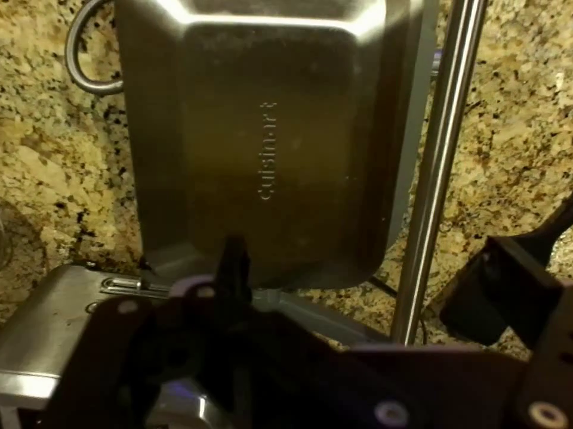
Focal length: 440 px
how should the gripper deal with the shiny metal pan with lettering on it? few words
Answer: Grip it firmly by the rim
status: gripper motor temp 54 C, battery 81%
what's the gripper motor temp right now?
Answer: The gripper motor is at 54 C.
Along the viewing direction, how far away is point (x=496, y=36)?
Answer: About 43.6 cm.
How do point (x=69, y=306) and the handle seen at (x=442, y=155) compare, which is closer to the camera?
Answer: The handle seen at (x=442, y=155).
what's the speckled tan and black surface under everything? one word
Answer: Countertop
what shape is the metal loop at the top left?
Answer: It's a rounded, curved loop.
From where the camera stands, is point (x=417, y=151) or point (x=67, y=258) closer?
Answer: Point (x=417, y=151).
